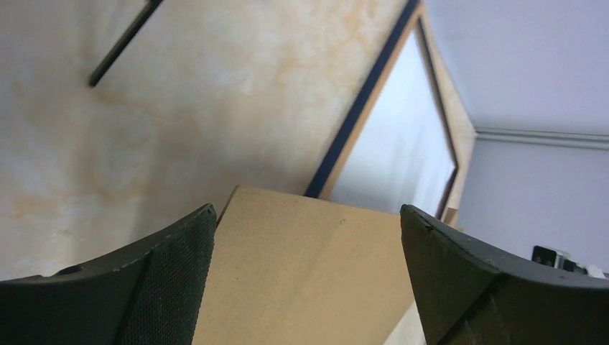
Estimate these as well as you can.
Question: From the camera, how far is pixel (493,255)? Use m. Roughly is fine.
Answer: Maybe 0.09 meters.

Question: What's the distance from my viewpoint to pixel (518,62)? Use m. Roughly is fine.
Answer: It's 0.57 meters away.

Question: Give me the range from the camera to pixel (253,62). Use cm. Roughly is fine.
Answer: It's about 26 centimeters away.

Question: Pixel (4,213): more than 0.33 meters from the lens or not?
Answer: nope

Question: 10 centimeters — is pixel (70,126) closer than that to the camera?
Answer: nope

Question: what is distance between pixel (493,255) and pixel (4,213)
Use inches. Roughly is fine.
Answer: That's roughly 9 inches.

